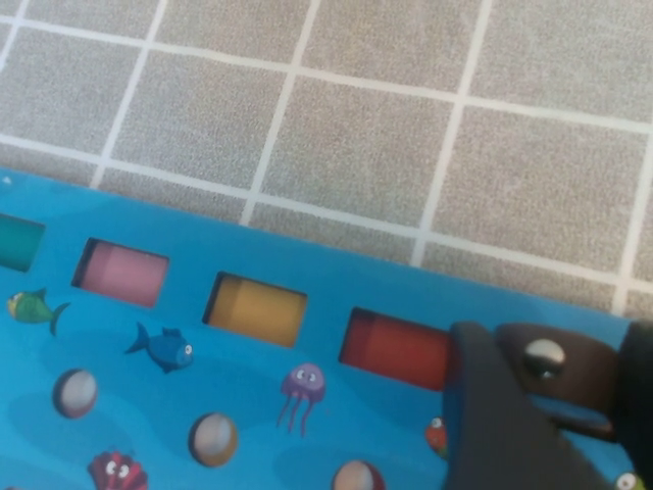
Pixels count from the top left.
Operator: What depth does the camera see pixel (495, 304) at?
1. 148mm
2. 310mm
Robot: 1
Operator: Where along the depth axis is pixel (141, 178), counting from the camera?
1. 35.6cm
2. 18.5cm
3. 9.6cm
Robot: 2
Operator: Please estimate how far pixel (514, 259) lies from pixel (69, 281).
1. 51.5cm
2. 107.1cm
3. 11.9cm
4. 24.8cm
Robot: 3
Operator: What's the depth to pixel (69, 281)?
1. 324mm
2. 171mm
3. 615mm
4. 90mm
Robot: 2
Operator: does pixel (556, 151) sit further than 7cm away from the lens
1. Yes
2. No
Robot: 1
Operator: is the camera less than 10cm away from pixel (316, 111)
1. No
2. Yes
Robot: 1
